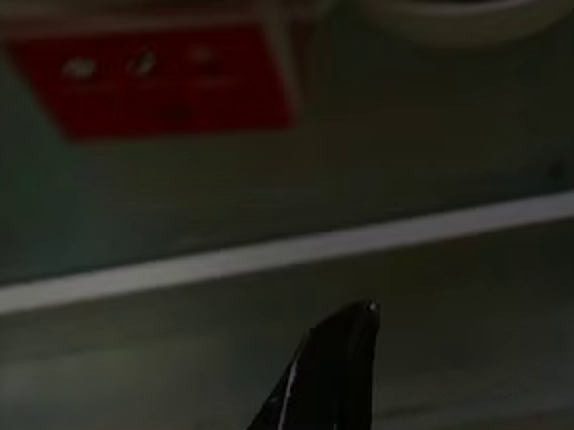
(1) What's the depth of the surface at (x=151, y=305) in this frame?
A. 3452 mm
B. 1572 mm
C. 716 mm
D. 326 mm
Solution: D
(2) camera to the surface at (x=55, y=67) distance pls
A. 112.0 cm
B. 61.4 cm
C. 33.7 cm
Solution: C
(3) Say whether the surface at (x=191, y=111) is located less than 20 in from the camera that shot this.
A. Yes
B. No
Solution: A
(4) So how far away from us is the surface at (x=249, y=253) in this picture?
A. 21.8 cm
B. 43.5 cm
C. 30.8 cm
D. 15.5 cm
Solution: C
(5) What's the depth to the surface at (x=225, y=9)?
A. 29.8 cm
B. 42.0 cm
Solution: A
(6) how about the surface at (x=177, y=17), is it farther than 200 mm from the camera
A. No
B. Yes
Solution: B
